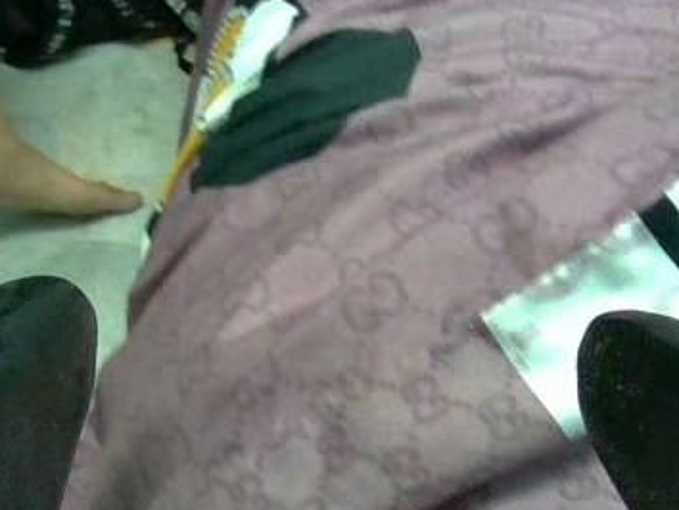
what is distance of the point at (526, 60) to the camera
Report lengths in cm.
It's 28.5 cm away.
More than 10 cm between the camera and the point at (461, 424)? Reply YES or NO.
YES
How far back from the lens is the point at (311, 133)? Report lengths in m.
Roughly 0.281 m.
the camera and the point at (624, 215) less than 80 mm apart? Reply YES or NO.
NO
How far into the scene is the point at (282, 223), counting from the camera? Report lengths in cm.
That's 24.0 cm.
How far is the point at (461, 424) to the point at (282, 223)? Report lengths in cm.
I get 9.6 cm.
